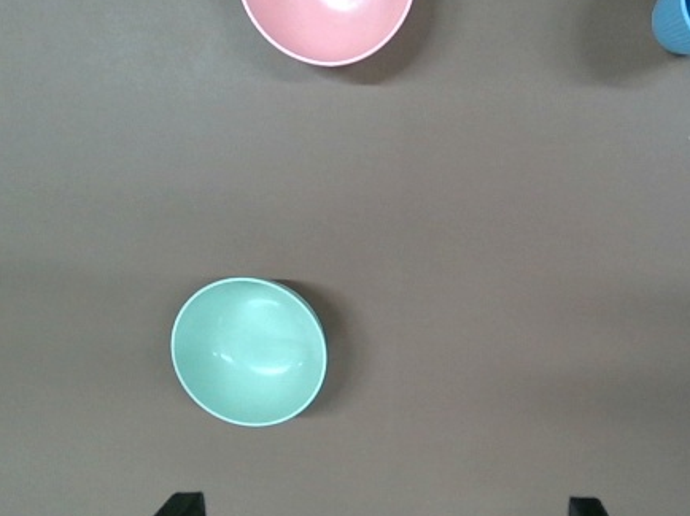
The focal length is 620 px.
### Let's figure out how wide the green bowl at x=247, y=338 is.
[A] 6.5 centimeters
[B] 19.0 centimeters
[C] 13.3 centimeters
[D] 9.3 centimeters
C

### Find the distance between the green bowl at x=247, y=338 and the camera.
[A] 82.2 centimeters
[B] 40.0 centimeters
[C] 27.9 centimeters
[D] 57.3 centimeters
D

